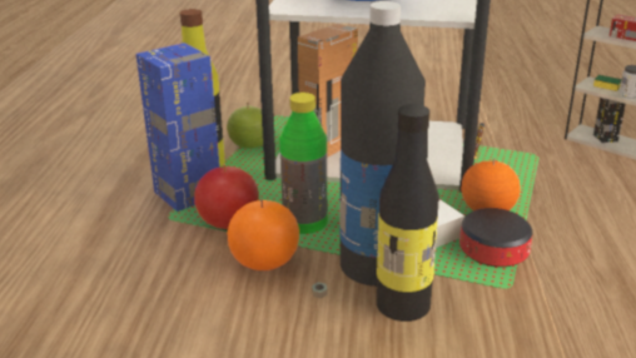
[request] Could you estimate how far the box located at <178, 120> is from the camera?
A: 88.6cm
B: 57.6cm
[reply] A
[request] Along the viewing direction, how far away is the can located at <496, 237>?
A: 52.5cm
B: 81.7cm
[reply] B
[request] Estimate how far from the lens the bottle located at <407, 223> is.
A: 138.5cm
B: 68.6cm
[reply] B
